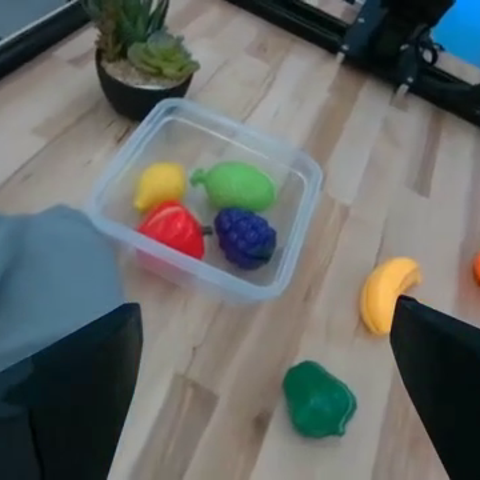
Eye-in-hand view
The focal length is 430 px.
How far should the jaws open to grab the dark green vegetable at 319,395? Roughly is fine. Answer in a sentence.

That'd be about 2 inches.

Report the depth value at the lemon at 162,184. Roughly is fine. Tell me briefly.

Approximately 15 inches.

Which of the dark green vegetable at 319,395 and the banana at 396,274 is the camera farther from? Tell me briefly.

Farther: the banana

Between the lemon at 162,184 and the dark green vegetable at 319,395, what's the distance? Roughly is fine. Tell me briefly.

Roughly 9 inches.

